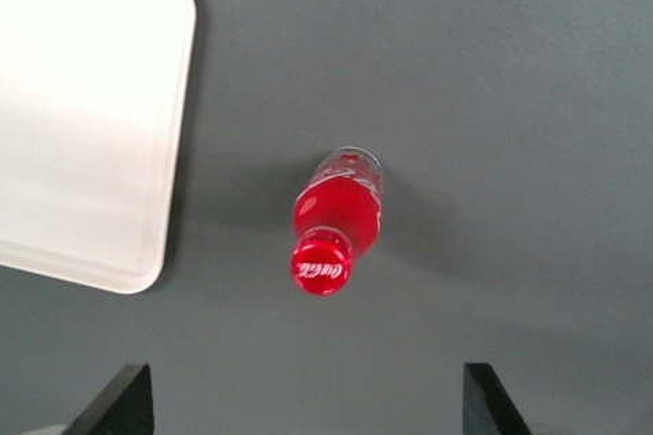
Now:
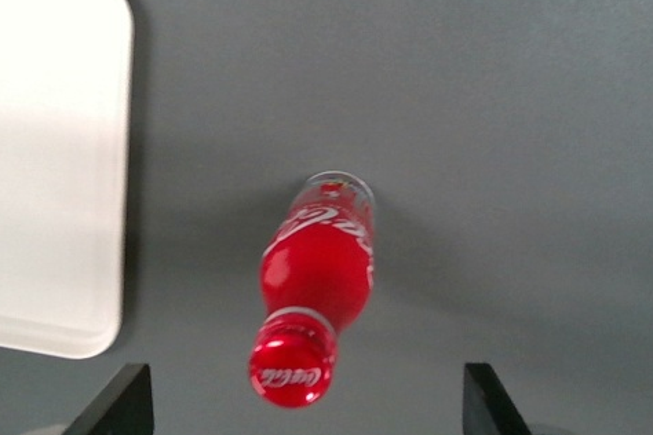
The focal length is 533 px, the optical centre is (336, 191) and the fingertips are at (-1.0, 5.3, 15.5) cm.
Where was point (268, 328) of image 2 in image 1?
[304, 238]
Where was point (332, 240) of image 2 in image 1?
[352, 188]
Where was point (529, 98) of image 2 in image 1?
[516, 96]
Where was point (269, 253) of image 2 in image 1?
[301, 197]
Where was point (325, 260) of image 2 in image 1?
[347, 200]
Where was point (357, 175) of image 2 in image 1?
[370, 151]
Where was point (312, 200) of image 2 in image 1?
[334, 163]
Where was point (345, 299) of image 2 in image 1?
[359, 228]
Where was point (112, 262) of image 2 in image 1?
[160, 209]
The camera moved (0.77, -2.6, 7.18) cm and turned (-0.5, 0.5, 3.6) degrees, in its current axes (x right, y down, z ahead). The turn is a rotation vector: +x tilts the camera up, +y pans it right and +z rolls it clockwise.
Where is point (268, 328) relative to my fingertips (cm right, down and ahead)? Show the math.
Same point in image 1: (304, 238)
Lens distortion: small
Corrected for the turn = (304, 238) rotated by (0.5, -0.5, -3.6) degrees = (302, 235)
Parallax in y = 235 - 328 = -93 px
Pixels from centre = 235 - 191 = 44 px
Depth = (focal length · move down - pixels from centre · move ahead) / parallax = (533 · (-2.6) - 44 · 7.18) / (-93) = (-1385.8 - 315.92) / (-93) = -1701.72 / (-93) = 18.3 cm
Right of the camera = (x - centre x) · depth / focal length = (268 - 336) · 18.3 / 533 = -2.3 cm
Down from the camera = (y - centre y) · depth / focal length = (328 - 191) · 18.3 / 533 = 4.7 cm
From the fingertips = (right, down, depth) - fingertips = (-2.3, 4.7, 18.3) - (-1.0, 5.3, 15.5) = (-1.3, -0.6, 2.8) cm
Is that point where the fingertips would close? no
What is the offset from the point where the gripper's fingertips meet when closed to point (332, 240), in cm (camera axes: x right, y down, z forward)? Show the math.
Same point in image 1: (352, 188)
Lens distortion: small
Corrected for the turn = (352, 188) rotated by (0.5, -0.5, -3.6) degrees = (347, 182)
Parallax in y = 182 - 240 = -58 px
Pixels from centre = 182 - 191 = -9 px
Depth = (focal length · move down - pixels from centre · move ahead) / parallax = (533 · (-2.6) - (-9) · 7.18) / (-58) = (-1385.8 - (-64.62)) / (-58) = -1321.18 / (-58) = 22.8 cm
Right of the camera = (x - centre x) · depth / focal length = (332 - 336) · 22.8 / 533 = -0.2 cm
Down from the camera = (y - centre y) · depth / focal length = (240 - 191) · 22.8 / 533 = 2.1 cm
From the fingertips = (right, down, depth) - fingertips = (-0.2, 2.1, 22.8) - (-1.0, 5.3, 15.5) = (0.8, -3.2, 7.3) cm
Is that point where the fingertips would close? no
